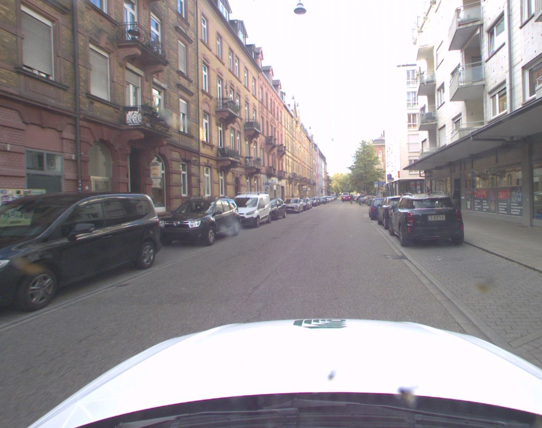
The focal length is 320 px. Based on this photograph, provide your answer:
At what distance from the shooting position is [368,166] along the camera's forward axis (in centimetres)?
6022

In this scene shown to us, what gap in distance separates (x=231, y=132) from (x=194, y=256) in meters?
19.4

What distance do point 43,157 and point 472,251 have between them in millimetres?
14032

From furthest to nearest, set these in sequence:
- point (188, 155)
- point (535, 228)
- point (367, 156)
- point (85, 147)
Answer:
point (367, 156)
point (188, 155)
point (85, 147)
point (535, 228)

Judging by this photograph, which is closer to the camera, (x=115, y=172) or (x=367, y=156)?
(x=115, y=172)

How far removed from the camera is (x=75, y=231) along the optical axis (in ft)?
20.4

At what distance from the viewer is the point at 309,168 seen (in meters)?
78.3

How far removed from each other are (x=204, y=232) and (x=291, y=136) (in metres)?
45.0

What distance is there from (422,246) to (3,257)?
355 inches

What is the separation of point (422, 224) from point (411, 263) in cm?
231

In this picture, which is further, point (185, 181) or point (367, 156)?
point (367, 156)

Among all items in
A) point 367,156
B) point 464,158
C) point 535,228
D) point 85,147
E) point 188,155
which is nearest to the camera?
point 535,228

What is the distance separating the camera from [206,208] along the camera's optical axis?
14.0 meters

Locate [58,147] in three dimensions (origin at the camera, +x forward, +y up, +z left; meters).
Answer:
(11.73, 2.22, 6.98)

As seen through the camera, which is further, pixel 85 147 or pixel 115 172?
pixel 115 172

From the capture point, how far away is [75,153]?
12296 mm

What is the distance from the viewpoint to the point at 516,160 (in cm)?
1155

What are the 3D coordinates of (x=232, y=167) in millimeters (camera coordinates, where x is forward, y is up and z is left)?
(25923, 3723, 2884)

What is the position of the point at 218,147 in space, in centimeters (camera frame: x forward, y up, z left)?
(2437, 495, 374)

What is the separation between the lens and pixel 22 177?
1048 centimetres

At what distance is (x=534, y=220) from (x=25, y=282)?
46.8 ft

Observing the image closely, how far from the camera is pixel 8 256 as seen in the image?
5.19 m

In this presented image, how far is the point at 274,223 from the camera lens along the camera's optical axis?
61.9 feet
